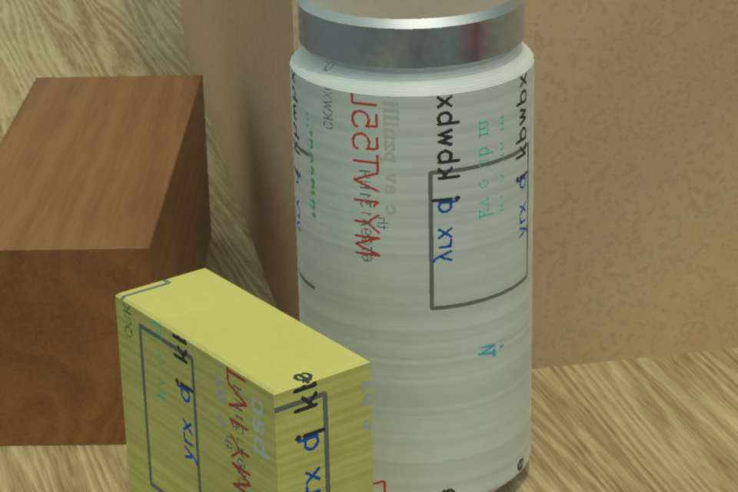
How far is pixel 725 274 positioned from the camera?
68.5 cm

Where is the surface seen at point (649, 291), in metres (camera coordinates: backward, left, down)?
(-0.682, -0.094, 0.015)

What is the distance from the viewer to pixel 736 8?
25.55 inches

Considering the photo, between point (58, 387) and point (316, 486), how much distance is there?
0.527ft

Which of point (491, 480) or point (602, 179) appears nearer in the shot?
point (491, 480)

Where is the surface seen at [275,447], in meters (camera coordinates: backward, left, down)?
(-0.486, 0.022, 0.048)

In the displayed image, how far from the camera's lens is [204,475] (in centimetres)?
52.0

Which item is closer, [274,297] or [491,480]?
[491,480]

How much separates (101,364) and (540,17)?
175 mm

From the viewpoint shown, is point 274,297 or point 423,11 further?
point 274,297

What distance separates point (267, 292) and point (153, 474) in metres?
0.210

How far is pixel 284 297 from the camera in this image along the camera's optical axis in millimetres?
711

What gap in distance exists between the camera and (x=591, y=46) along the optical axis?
0.645m

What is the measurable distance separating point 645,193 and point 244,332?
7.96 inches

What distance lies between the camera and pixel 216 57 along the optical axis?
0.873 m

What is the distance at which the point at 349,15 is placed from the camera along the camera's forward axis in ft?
1.786

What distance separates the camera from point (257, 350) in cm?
50.1
